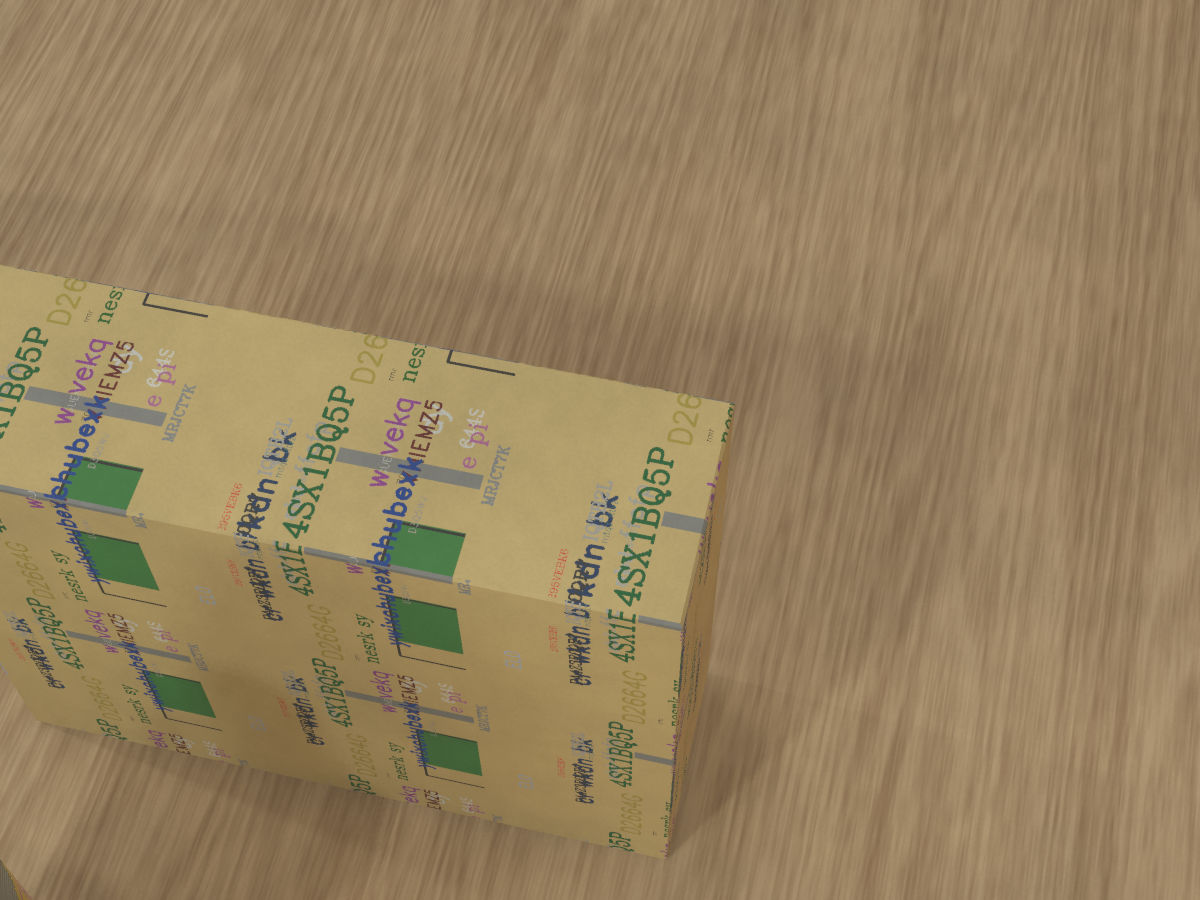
Q: For the spot at pixel (269, 219) and the box at (357, 557), which is farther from the camera?
A: the spot at pixel (269, 219)
Q: Which one is deeper in the image, the spot at pixel (72, 716) or the spot at pixel (307, 571)?
A: the spot at pixel (72, 716)
Q: Compute the depth of the spot at pixel (447, 720) in camera coordinates. No need to be exact. Write numbers in words.
A: five hundred six millimetres
Q: In this picture, how far from the camera is the spot at pixel (701, 713)? No need to be exact. Write numbers in words.
A: five hundred eighty-five millimetres
Q: In this image, is the spot at pixel (298, 172) over 330 millimetres away from the camera? Yes or no?
A: yes
Q: Camera distance of the spot at pixel (1147, 188)? No need to be exact. Write numbers in words.
A: six hundred ninety-five millimetres
Q: I need the actual distance from the box at (357, 557) to the spot at pixel (1147, 188), not the on-screen one. No need to be exact. Write numbers in words.
A: three hundred eighty-six millimetres
